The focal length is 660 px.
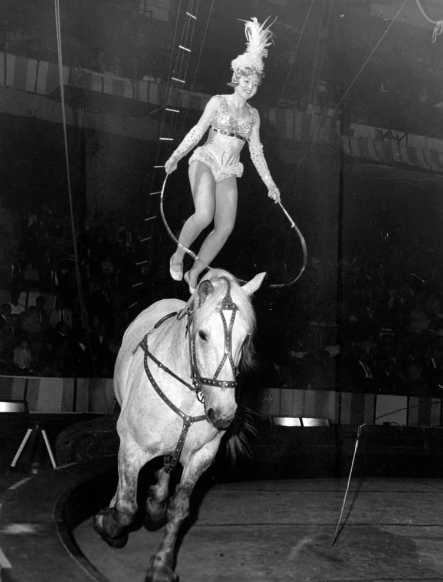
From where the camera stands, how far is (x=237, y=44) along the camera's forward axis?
15.9 ft

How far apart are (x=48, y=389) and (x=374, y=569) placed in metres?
4.20

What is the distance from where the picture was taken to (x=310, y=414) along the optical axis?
735cm

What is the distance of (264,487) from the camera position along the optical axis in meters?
5.72

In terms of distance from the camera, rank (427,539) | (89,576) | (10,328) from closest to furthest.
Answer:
(89,576) → (427,539) → (10,328)

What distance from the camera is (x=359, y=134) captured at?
6.41m

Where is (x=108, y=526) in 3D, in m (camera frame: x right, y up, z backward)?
(-0.58, -1.21, -3.36)

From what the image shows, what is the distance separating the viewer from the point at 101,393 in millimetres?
6616

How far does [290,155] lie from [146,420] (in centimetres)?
299

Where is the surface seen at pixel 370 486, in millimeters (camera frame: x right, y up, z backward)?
(1376, -1812, -6061)

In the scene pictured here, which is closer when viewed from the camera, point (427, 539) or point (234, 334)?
point (234, 334)

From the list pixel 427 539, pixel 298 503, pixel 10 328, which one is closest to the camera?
pixel 427 539

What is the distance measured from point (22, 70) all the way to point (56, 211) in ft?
3.89

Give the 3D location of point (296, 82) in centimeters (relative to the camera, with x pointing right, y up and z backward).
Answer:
(62, 173, -542)

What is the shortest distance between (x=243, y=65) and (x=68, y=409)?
3.93m

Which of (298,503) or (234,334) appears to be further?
(298,503)

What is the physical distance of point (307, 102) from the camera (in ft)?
18.6

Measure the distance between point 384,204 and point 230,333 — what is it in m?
5.14

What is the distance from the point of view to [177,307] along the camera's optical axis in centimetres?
419

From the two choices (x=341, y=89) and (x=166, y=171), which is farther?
(x=341, y=89)

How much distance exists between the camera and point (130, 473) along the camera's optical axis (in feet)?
10.8

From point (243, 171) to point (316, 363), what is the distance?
3.17 m

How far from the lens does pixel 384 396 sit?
26.7 feet
